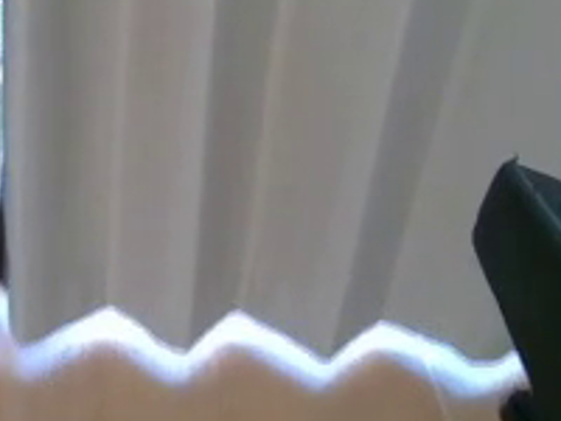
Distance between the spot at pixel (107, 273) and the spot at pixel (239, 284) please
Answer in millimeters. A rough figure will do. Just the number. 161
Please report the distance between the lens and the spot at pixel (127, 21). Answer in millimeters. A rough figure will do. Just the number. 917
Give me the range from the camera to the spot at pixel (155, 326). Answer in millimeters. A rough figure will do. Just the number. 1110
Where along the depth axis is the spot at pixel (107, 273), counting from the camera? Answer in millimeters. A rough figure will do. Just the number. 1083
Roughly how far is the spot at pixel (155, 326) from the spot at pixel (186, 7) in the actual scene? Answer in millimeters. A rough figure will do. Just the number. 405
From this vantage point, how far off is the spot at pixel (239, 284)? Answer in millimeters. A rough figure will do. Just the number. 1122
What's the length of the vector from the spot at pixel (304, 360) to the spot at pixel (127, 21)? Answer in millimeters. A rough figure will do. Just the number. 486
